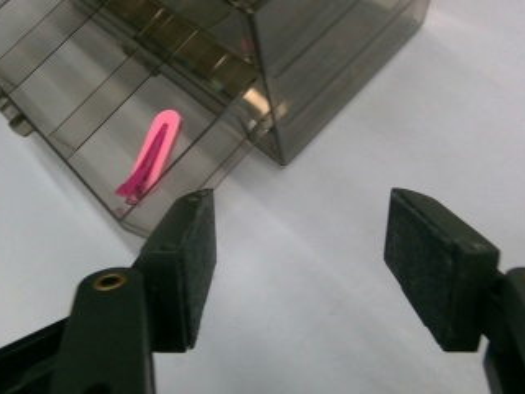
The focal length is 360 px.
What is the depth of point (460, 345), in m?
0.072
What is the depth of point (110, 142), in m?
0.229
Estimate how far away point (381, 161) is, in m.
0.195
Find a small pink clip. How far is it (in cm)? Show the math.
Location: (161, 135)
Opposite edges: (127, 202), (176, 112)
Apparent size = √((176 - 127)² + (202 - 112)²) = 102 px
True size ≈ 5.1 cm
Depth = focal length × true size / apparent size = 360 × 5.1 / 102 = 18.0 cm
